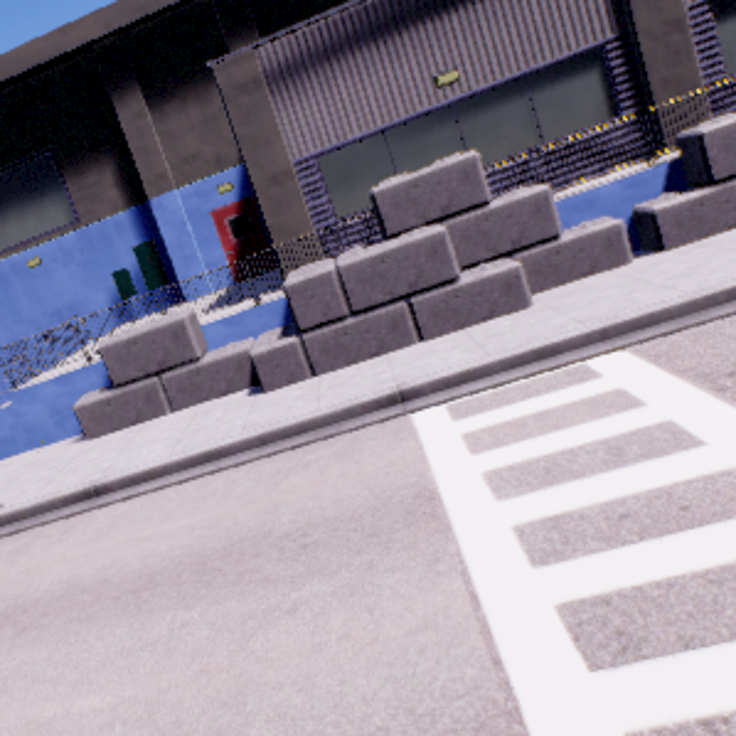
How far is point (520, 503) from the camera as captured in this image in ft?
25.1

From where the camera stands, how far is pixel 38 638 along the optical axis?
25.0 feet

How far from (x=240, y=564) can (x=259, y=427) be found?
4412mm

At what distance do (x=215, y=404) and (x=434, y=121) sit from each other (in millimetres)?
7681

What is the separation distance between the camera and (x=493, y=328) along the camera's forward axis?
13861mm

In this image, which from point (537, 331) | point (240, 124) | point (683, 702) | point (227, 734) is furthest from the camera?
point (240, 124)

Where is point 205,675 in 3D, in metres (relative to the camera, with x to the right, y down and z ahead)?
(-1.32, 2.48, 6.11)

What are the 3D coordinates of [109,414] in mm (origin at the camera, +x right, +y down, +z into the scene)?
(-5366, 964, 15559)

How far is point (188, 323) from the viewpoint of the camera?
1531 cm

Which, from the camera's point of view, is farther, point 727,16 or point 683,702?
point 727,16

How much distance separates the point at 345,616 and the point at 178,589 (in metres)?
2.26

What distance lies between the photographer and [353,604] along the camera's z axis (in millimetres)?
6631

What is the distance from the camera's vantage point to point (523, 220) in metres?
15.2

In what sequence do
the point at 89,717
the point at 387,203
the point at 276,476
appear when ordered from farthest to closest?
the point at 387,203 → the point at 276,476 → the point at 89,717

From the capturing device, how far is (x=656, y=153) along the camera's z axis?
1630cm

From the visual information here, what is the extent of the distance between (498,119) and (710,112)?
397 centimetres

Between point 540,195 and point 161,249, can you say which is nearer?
point 540,195

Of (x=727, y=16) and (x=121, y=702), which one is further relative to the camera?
(x=727, y=16)

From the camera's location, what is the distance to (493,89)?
17.5 metres

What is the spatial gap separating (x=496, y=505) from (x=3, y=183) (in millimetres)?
23206

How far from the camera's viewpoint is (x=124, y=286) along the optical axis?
84.3 feet

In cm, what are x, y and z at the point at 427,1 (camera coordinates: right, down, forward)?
(103, -743, 1693)

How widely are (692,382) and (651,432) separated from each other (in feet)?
4.32
